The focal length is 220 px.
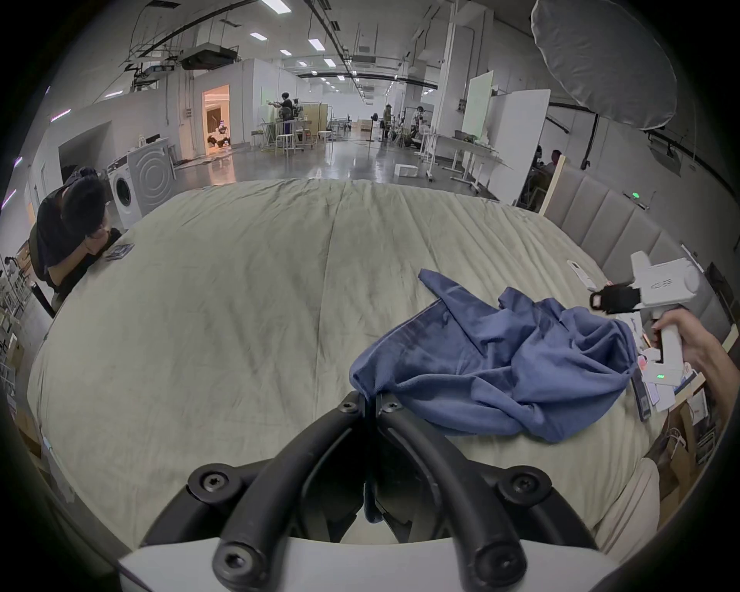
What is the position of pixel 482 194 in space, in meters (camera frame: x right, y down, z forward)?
(1.734, -1.595, 2.880)

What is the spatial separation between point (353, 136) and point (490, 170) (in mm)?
4687

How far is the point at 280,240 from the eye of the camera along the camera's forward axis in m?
0.443

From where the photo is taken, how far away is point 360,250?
0.439 metres

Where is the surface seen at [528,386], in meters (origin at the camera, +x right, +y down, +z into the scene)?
(0.193, 0.109, 0.208)

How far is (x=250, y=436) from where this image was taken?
17.9 cm

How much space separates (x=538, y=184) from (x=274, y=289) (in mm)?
4273

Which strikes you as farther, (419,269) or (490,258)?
(490,258)

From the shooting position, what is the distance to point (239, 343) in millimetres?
257

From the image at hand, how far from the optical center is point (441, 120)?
13.246 feet

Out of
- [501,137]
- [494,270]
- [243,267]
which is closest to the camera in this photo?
[243,267]

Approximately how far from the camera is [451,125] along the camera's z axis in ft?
13.352

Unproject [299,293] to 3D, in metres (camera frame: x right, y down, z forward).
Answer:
(-0.112, -0.005, 0.334)

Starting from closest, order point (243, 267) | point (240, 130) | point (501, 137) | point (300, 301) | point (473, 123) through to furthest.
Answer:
point (300, 301) < point (243, 267) < point (501, 137) < point (473, 123) < point (240, 130)

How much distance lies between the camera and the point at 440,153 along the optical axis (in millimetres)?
4450

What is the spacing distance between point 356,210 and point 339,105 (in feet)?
24.069

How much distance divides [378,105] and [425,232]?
24.180 ft

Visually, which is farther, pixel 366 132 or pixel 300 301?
pixel 366 132

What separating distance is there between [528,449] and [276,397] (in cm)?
31.9

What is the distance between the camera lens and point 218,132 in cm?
436.9

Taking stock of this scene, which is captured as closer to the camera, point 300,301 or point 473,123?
point 300,301

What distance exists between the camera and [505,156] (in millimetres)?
2323

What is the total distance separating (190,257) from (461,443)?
59.2 centimetres
